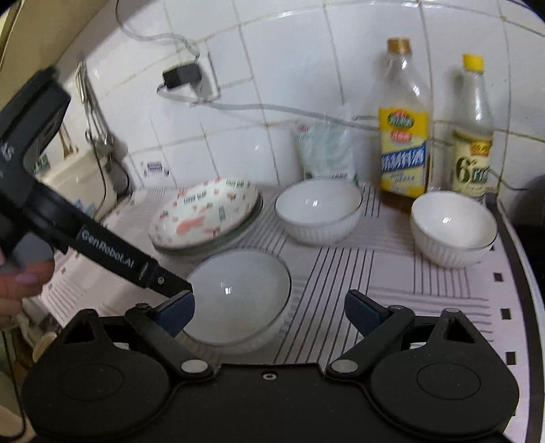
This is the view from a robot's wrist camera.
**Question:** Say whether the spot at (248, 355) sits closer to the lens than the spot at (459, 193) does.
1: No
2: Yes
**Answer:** 2

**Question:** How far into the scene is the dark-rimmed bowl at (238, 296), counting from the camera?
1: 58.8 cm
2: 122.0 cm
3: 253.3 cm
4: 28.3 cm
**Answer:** 4

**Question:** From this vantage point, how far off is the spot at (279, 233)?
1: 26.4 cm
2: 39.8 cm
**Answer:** 2

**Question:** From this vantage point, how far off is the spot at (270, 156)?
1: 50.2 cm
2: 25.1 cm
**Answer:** 1

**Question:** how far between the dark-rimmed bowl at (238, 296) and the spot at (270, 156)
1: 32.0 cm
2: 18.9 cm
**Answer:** 1

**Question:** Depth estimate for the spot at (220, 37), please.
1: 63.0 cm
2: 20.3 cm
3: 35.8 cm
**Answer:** 3

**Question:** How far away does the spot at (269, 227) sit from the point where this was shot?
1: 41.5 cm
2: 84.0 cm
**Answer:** 1

